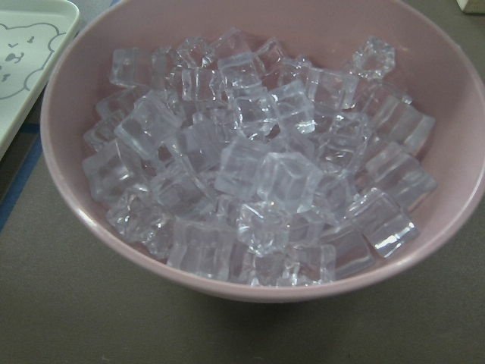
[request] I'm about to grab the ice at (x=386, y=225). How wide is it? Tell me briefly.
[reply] The ice at (x=386, y=225): about 29 mm.
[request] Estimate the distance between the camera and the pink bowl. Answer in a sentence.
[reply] That's 228 mm.
